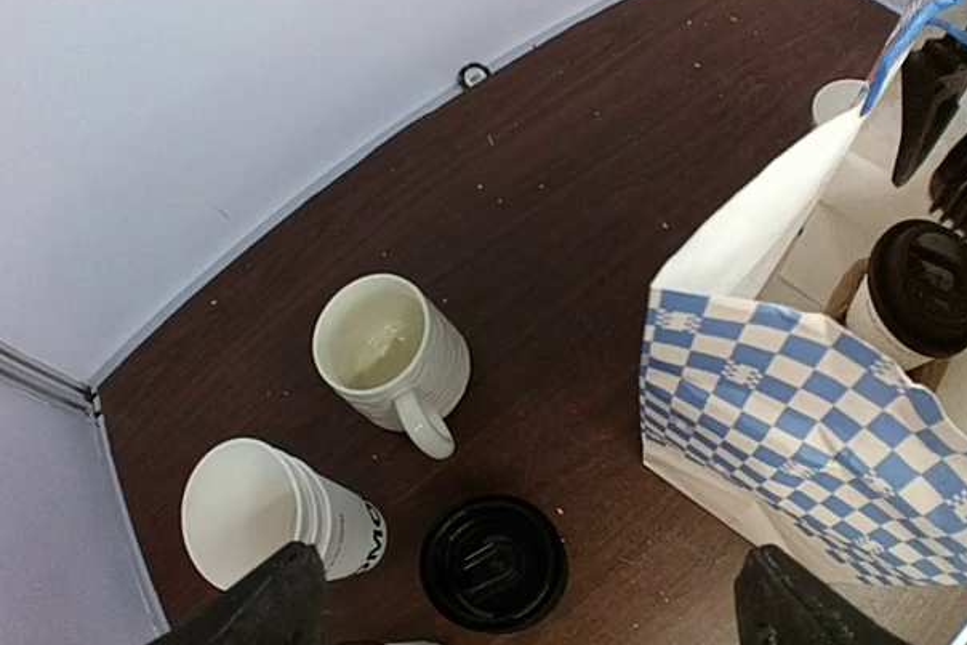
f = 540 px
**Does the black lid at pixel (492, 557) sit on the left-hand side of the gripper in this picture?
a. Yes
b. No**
a

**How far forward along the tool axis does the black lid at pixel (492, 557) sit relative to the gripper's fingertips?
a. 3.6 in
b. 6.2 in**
b

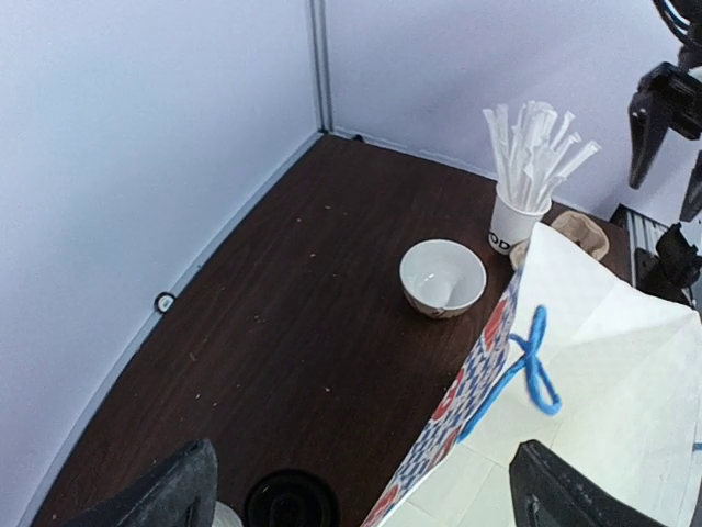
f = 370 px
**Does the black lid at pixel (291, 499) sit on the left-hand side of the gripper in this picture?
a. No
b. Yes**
b

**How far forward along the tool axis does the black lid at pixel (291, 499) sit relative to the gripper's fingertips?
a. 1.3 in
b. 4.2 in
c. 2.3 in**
b

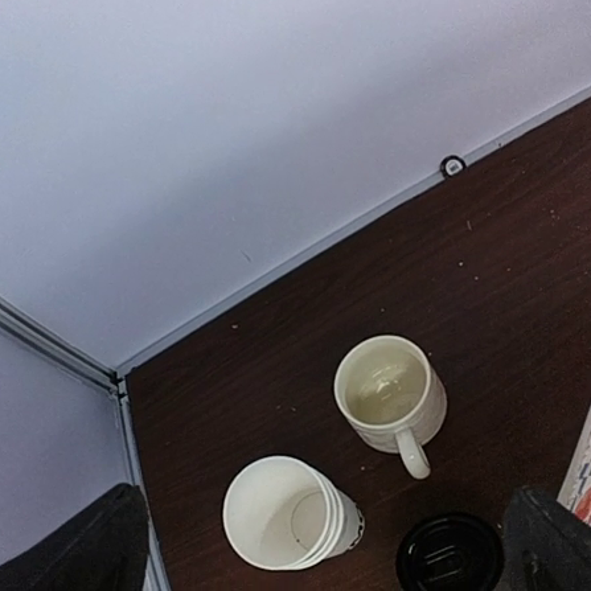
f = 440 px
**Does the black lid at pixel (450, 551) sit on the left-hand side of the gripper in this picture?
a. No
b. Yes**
a

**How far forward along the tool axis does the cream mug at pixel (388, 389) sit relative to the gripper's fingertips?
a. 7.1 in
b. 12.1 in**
b

